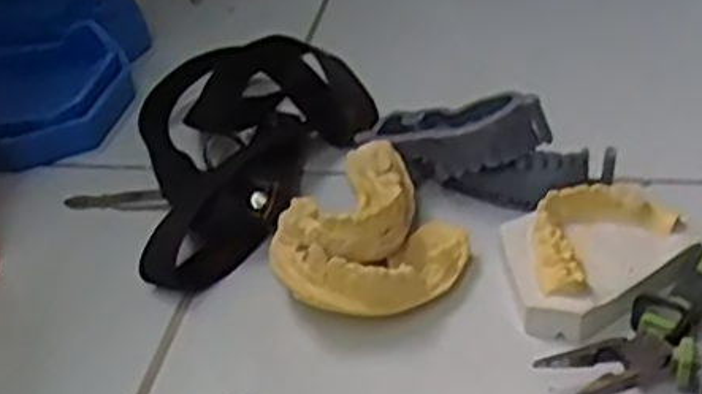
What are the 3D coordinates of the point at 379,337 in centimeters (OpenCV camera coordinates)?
(1.0, 4.9, 32.9)

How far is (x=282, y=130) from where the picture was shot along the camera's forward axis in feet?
1.375

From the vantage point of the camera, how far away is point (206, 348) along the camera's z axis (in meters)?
0.328

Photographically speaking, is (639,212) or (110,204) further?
(110,204)

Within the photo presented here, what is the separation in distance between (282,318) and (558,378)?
0.098 meters

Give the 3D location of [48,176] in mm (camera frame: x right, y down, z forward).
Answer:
(-139, -9, 431)

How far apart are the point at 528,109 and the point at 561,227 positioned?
49mm

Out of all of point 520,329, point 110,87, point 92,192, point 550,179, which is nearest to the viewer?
point 520,329

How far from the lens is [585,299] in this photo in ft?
1.025

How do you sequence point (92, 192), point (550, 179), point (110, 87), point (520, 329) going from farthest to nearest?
point (110, 87)
point (92, 192)
point (550, 179)
point (520, 329)

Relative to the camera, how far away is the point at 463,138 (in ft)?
1.190

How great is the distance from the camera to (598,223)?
1.132ft

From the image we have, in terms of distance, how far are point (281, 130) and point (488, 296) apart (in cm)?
13.0

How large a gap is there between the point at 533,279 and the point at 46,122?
23.4cm

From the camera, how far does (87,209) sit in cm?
39.6

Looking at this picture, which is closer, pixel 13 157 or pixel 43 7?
pixel 13 157

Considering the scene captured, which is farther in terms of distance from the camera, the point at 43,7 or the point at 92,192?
the point at 43,7

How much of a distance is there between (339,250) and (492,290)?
2.32 inches

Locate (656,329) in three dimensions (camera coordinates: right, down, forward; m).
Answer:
(0.098, 0.043, 0.300)

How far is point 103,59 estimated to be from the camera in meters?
0.456

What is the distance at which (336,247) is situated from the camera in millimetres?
326

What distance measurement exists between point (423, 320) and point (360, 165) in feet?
0.240

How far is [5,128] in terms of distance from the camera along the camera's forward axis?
1.383ft
